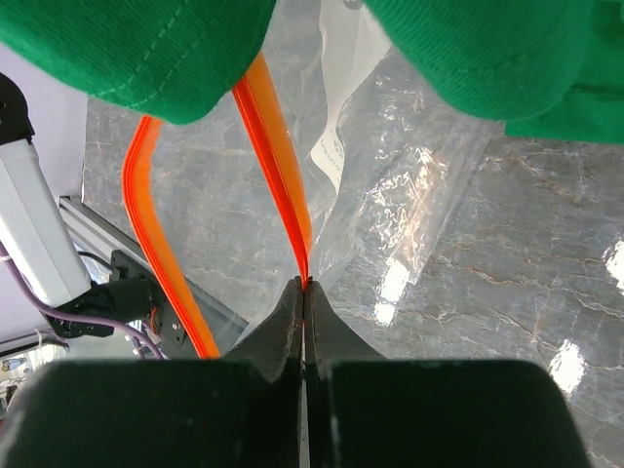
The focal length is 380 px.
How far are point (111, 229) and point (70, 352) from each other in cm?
34.0

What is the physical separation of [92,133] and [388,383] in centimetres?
71.6

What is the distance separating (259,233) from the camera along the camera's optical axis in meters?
0.425

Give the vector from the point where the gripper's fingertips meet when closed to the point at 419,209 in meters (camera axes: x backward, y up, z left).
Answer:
(-0.168, 0.042, -0.093)

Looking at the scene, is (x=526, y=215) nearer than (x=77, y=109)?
Yes

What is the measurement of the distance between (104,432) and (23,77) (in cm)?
77.5

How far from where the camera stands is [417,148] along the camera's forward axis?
0.311 meters

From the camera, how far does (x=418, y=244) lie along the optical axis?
0.320m

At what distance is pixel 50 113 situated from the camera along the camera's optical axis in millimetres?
654

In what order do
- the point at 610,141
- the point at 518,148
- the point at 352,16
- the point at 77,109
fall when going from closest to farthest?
the point at 610,141, the point at 518,148, the point at 352,16, the point at 77,109

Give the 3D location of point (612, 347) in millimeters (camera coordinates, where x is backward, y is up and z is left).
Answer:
(-250, -75, -201)

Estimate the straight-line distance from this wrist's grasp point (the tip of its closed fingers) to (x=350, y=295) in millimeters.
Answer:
223

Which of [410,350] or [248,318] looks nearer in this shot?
[410,350]

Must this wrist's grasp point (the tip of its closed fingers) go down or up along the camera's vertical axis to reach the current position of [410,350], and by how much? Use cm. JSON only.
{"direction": "down", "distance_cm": 8.1}

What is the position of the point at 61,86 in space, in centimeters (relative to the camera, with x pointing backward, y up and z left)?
(-65.2, 25.7, 43.0)

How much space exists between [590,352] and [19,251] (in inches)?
19.67

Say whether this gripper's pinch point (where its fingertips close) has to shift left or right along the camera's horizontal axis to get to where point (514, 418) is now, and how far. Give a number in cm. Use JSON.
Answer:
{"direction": "right", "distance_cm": 1.8}

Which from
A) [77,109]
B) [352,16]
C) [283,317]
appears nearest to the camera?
[283,317]

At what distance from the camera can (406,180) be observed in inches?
12.62

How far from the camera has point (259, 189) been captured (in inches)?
16.45

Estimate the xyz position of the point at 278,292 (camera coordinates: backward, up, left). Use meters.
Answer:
(-0.419, -0.064, 0.035)

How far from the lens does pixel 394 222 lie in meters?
0.331

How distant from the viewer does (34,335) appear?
0.769 meters

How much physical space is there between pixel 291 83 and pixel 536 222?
25.4 cm

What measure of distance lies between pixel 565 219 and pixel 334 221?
0.186 meters

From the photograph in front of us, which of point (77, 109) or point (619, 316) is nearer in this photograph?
point (619, 316)

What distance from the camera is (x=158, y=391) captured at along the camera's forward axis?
3.2cm
